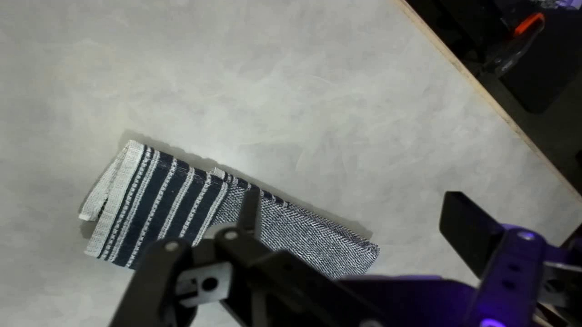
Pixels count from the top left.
The picture puts the surface at [473, 119] at a depth of 48.2 cm.
The picture puts the surface at [334, 124] at a depth of 40.7 cm.
The picture puts the surface at [372, 156] at a depth of 45.1 cm.
The picture puts the surface at [272, 284] at a depth of 8.6 cm.
The picture puts the surface at [348, 262] at a depth of 46.3 cm.
The picture puts the surface at [463, 25] at a depth of 43.2 cm.
Measured point to point, the surface at [372, 156] and the surface at [272, 284] are 38.4 cm apart.
In this image, the depth of the surface at [544, 67] is roughly 49.9 cm.
